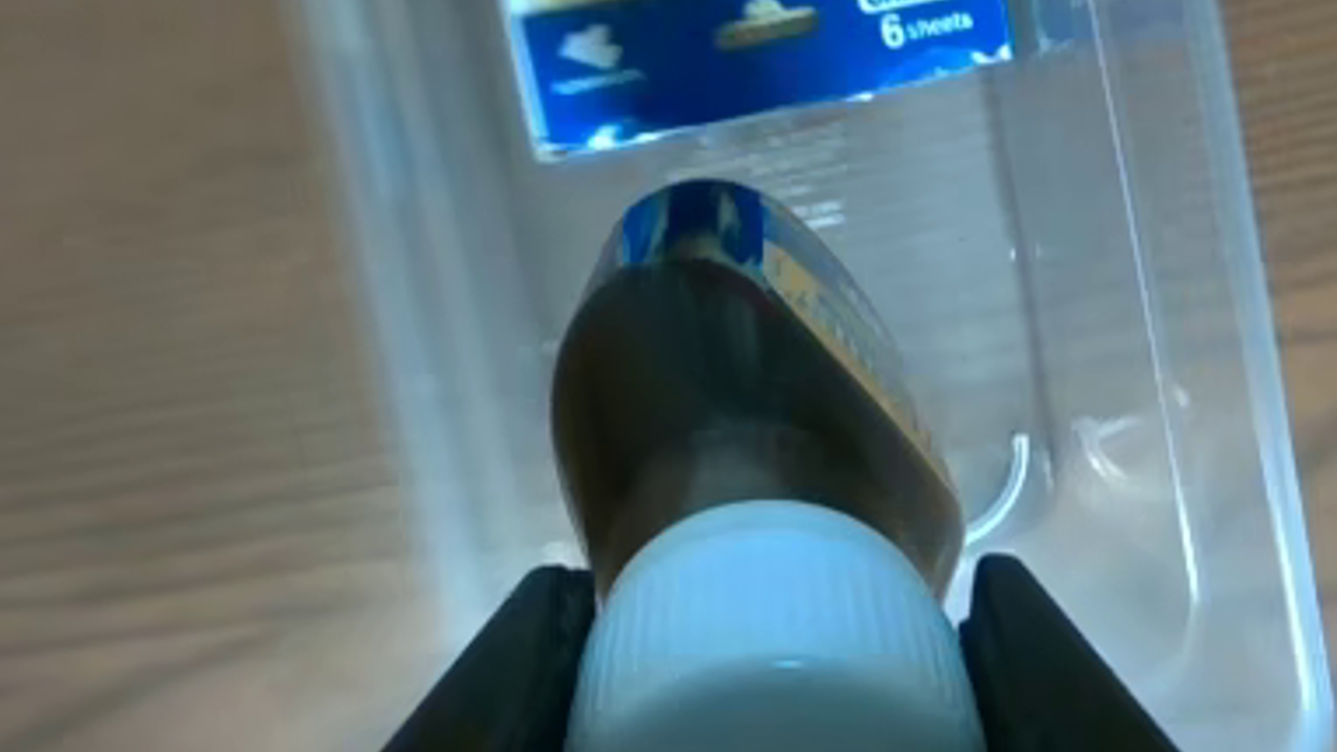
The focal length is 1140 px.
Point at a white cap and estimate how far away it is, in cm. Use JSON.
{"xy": [778, 732], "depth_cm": 7.1}
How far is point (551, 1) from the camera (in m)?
0.23
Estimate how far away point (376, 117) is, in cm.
26.1
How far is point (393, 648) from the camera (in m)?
0.27
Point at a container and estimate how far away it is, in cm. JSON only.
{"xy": [1020, 190], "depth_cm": 27.1}
